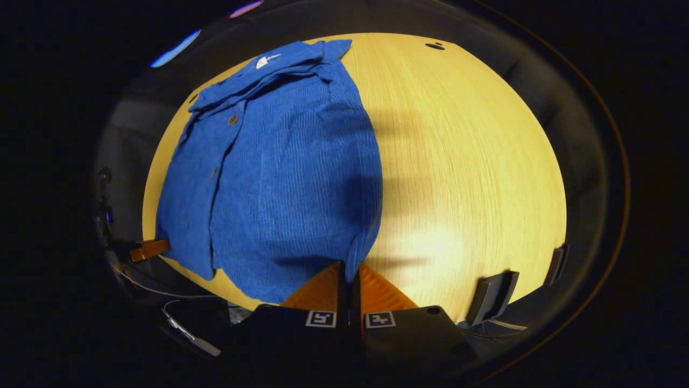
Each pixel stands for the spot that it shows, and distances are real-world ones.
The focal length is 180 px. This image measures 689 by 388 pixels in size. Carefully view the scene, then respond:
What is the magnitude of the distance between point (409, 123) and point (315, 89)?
0.487 ft

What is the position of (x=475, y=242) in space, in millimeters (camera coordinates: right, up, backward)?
(130, -51, -134)

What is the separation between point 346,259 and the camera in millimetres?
137

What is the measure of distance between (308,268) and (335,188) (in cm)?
8.6

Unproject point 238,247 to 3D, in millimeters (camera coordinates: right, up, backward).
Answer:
(-115, -60, -152)

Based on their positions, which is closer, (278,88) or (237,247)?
(237,247)

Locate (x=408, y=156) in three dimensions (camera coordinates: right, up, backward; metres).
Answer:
(0.065, 0.048, -0.166)

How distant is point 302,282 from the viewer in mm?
138

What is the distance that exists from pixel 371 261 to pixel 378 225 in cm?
3.8

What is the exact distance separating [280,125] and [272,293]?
21.7 centimetres

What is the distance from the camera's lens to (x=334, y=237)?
0.469 feet

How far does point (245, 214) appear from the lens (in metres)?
0.158

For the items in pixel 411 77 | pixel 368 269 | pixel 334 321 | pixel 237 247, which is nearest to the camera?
pixel 334 321

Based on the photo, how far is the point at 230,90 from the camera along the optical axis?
0.683 ft

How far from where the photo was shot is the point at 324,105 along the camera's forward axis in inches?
7.23

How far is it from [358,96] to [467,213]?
0.203 meters

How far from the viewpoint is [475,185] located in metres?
0.147

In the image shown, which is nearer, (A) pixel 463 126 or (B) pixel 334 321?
(B) pixel 334 321

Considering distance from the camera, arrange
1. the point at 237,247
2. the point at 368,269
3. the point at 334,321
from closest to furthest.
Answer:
the point at 334,321, the point at 368,269, the point at 237,247

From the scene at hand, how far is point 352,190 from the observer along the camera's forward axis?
15.2 cm

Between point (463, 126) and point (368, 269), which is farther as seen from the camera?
point (463, 126)

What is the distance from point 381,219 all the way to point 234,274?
174 mm

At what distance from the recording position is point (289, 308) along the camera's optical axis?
0.068 metres
